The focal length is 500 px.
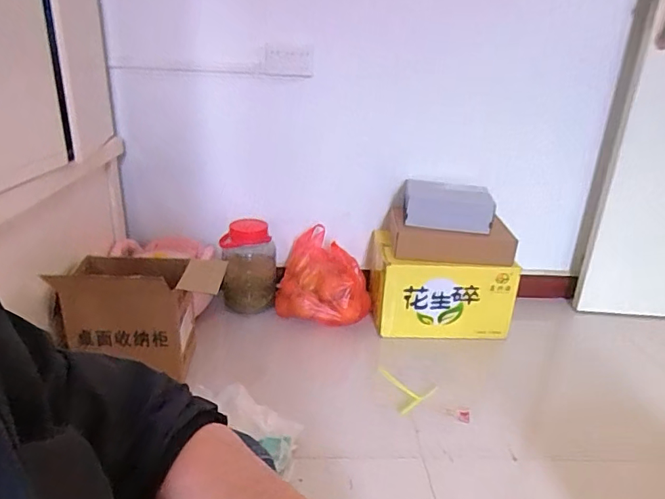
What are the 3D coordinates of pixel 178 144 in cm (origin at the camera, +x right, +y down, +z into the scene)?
(-50.6, -34.6, 163.0)

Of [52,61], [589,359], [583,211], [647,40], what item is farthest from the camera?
[589,359]

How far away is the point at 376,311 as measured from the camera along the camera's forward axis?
1564 mm

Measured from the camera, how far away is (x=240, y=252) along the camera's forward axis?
60.54 inches

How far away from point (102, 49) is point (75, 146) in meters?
0.38

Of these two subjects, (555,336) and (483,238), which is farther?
(555,336)

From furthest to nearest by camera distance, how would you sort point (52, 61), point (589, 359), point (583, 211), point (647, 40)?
point (589, 359)
point (583, 211)
point (647, 40)
point (52, 61)

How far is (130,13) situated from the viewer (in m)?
1.37

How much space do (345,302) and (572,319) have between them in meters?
0.84

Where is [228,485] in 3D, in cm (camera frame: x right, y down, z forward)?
(-6.4, 14.5, 30.5)

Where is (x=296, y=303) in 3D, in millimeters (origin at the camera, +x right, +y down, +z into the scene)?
(-110, 164, 1521)

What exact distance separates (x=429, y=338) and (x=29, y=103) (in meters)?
1.19

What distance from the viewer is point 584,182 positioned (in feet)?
4.94

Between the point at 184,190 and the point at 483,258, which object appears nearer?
the point at 483,258

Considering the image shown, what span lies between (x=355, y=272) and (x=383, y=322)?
186mm

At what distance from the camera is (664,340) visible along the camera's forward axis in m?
1.68

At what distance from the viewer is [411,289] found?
4.613ft

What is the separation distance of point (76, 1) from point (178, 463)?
133.6 cm

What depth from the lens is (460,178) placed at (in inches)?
56.56

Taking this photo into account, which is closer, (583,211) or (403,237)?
(403,237)

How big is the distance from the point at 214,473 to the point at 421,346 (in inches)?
49.00

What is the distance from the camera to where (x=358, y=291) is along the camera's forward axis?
4.781ft

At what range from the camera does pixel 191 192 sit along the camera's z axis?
1.68 meters
